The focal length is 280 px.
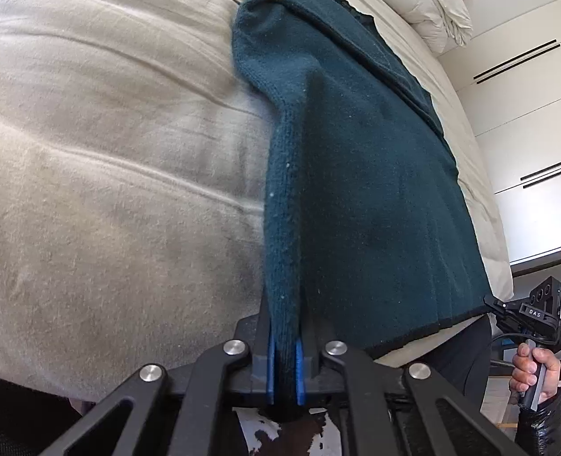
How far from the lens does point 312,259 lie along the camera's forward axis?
14.9 centimetres

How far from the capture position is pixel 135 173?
0.098 meters

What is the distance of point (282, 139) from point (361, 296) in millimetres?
109

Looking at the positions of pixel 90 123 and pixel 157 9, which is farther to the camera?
pixel 157 9

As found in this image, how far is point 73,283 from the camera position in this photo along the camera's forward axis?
0.239 ft

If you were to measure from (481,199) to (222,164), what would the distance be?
0.780 metres

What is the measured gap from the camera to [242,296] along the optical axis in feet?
0.378

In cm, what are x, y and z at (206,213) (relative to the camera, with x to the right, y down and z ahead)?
(-3.2, -0.6, 11.5)

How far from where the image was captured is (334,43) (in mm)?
251

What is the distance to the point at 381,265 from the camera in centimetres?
18.8

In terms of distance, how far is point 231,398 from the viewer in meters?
0.065

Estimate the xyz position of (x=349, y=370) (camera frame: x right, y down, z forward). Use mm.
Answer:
(19, 40, 67)

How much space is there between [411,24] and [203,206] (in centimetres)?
160.3

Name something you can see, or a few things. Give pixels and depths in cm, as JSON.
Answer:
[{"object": "teal sweater", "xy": [371, 181], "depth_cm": 20.4}, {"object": "beige bed", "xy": [81, 137], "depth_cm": 8.5}]

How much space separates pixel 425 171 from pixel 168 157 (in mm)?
303

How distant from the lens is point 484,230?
1.817 feet

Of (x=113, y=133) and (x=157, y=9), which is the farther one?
(x=157, y=9)

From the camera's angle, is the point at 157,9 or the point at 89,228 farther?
the point at 157,9
